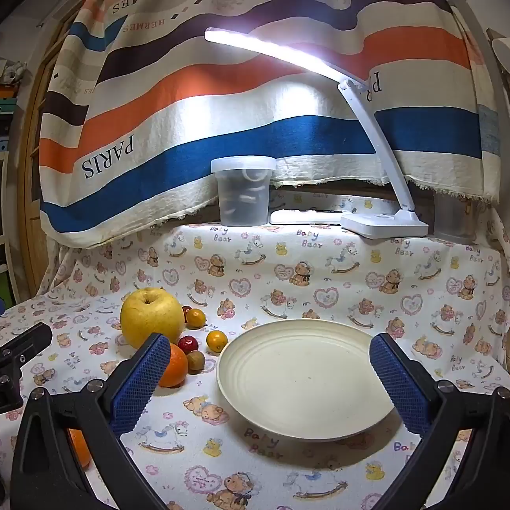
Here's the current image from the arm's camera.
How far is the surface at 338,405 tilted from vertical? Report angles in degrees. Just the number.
88

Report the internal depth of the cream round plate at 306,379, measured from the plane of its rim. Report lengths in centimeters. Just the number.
2

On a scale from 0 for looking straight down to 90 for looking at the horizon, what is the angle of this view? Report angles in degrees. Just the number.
76

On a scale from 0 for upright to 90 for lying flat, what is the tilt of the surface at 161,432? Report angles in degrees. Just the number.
90

